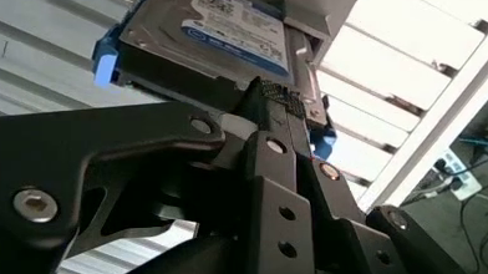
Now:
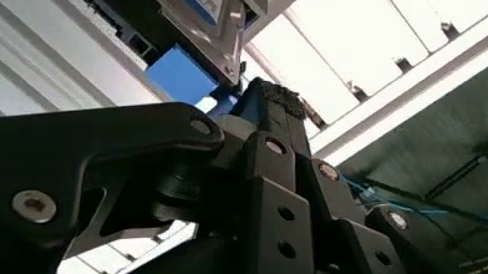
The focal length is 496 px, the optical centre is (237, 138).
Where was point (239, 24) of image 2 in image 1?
[308, 58]
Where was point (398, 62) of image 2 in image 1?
[477, 26]
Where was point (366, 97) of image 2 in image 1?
[456, 71]
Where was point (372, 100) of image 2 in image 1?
[463, 71]
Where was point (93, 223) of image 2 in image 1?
on the gripper
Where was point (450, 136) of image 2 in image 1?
out of view
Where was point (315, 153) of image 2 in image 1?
[423, 141]
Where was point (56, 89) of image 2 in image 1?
hidden
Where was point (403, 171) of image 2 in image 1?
out of view
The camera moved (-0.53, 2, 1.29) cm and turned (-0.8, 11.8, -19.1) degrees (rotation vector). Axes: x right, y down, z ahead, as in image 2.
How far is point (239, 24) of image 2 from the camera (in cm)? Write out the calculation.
In image 1: (308, 58)
Lens distortion: small
Corrected for the turn = (308, 58) rotated by (0.8, -11.8, 19.1) degrees = (230, 63)
Shift in y = 63 − 24 = 39 px
Pixels from centre = 63 − 138 = -75 px
Depth = (focal length × move down − pixels from centre × move ahead) ÷ shift = (496 × 2 − (-75) × 1.29) ÷ 39 = (992 − (-96.75)) ÷ 39 = 1088.75 ÷ 39 = 27.9 cm
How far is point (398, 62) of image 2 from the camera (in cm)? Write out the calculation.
In image 1: (477, 26)
Lens distortion: small
Corrected for the turn = (477, 26) rotated by (0.8, -11.8, 19.1) degrees = (385, 90)
Shift in y = 90 − 62 = 28 px
Pixels from centre = 90 − 138 = -48 px
Depth = (focal length × move down − pixels from centre × move ahead) ÷ shift = (496 × 2 − (-48) × 1.29) ÷ 28 = (992 − (-61.92)) ÷ 28 = 1053.92 ÷ 28 = 37.6 cm
